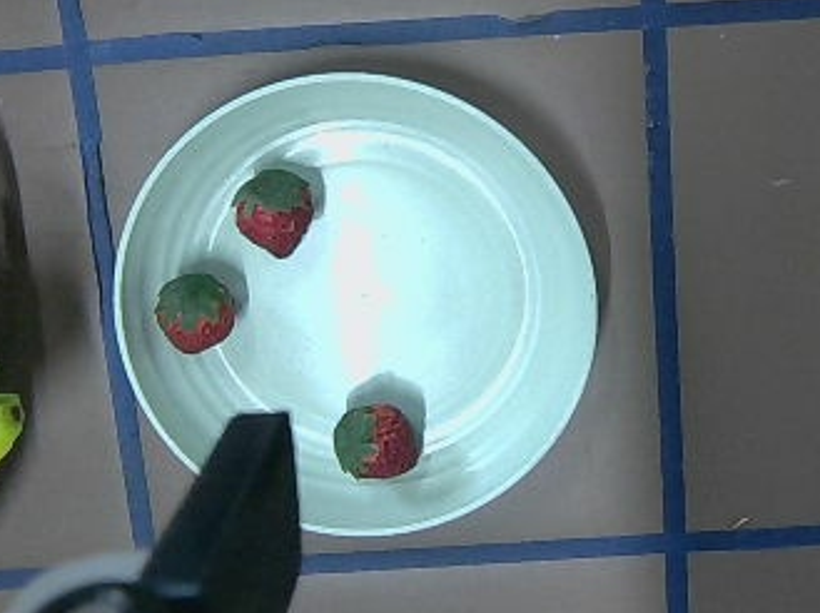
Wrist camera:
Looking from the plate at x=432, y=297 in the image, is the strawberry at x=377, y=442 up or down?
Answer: Down.
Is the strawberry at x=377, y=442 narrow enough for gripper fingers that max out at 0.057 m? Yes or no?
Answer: Yes.
